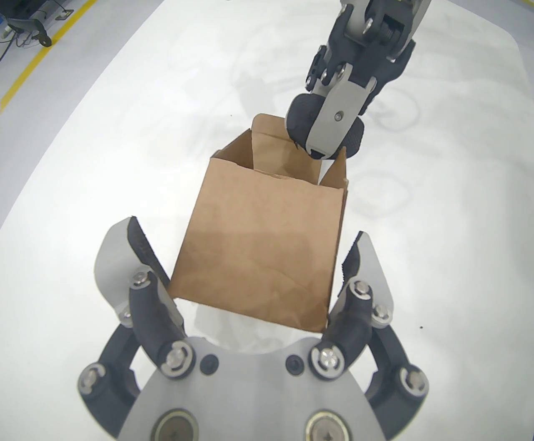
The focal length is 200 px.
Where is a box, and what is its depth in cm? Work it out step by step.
Location: (258, 253)
Edges: (196, 200), (339, 235)
Size in pixels = sqrt((339 - 196)^2 + (235 - 200)^2) = 147 px
Actual size: about 7.9 cm
Distance from the camera = focal length * actual size / size in pixels = 200 * 7.9 / 147 = 10.7 cm
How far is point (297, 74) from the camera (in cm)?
23.7
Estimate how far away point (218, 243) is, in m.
0.100
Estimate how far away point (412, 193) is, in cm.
20.0
